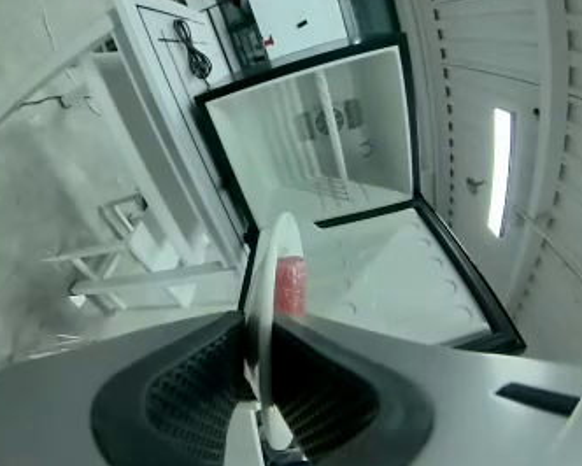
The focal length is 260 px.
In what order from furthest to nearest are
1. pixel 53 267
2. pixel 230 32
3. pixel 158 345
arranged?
1. pixel 230 32
2. pixel 53 267
3. pixel 158 345

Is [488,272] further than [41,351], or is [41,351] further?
[488,272]

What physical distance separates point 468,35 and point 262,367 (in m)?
3.232

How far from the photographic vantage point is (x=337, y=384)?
0.251 feet

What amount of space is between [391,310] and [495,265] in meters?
3.359

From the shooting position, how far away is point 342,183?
78.4cm

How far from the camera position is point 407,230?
58.5cm

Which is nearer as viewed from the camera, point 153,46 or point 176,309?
point 153,46

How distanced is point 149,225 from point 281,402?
0.854m

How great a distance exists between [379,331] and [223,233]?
39.9cm

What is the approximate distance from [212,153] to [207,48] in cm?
42.8

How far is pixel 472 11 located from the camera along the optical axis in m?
1.725

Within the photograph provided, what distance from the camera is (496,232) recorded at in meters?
2.224

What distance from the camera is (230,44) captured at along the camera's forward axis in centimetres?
275.7

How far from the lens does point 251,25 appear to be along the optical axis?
8.589 ft

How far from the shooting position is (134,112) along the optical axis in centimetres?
55.7

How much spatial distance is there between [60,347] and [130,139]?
84.0 centimetres

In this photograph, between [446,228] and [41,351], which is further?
[41,351]

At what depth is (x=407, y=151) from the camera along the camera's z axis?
0.588 metres

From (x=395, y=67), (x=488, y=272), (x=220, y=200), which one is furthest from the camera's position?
(x=488, y=272)

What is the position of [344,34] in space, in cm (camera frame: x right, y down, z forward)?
(63.3, -206.7, 231.9)

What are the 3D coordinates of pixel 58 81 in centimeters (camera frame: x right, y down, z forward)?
(-105.9, -65.1, 80.7)

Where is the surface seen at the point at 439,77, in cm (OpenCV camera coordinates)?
(192.8, -184.1, 279.4)
